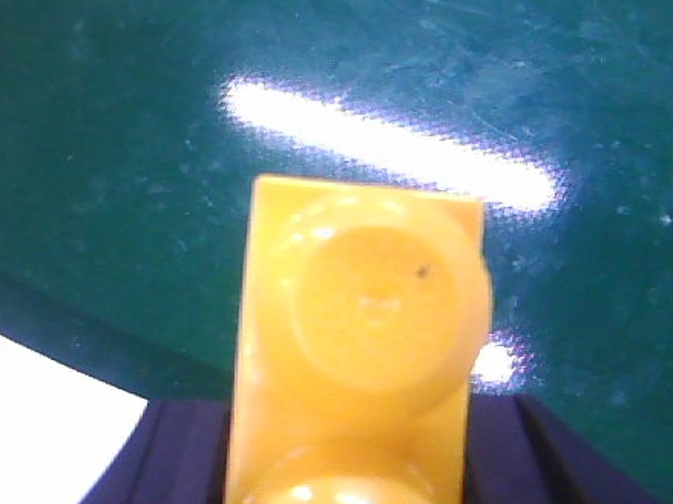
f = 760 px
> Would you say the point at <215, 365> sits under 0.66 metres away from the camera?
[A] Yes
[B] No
[A]
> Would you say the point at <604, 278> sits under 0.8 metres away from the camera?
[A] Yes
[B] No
[A]
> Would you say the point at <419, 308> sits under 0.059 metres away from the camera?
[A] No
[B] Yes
[A]
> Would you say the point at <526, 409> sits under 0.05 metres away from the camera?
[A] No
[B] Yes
[A]
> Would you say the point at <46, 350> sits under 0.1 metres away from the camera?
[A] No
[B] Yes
[A]
